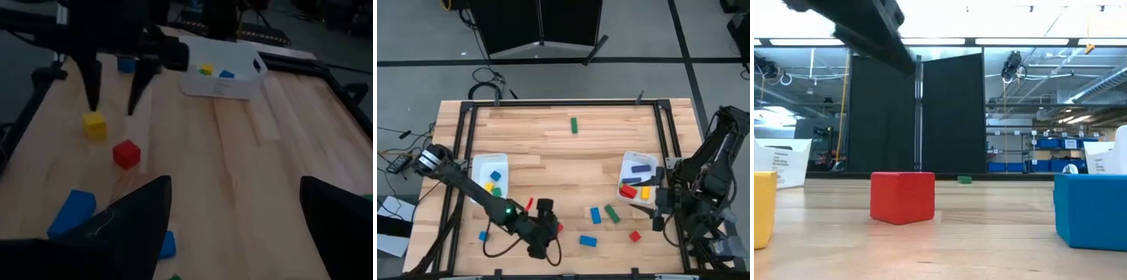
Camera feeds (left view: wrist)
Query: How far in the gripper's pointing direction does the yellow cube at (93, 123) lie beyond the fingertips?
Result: The remaining forward travel before the fingers are even with the yellow cube at (93, 123) is 31.0 centimetres.
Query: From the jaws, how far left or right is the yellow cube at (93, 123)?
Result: The horizontal offset in the image from the tool tip to the yellow cube at (93, 123) is 20.6 centimetres left.
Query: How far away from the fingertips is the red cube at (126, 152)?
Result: From the fingertips, the distance to the red cube at (126, 152) comes to 31.8 centimetres.
